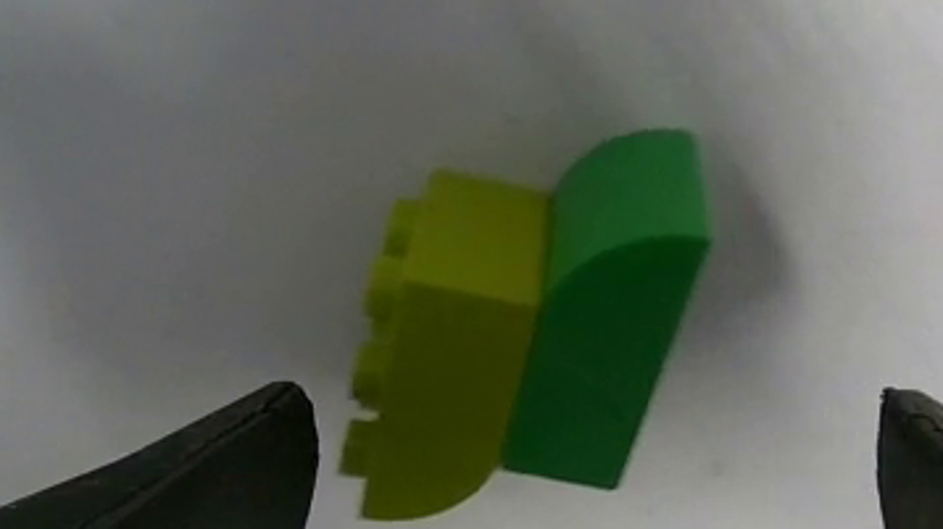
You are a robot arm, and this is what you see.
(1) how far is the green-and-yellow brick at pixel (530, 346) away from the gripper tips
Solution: 13 mm.
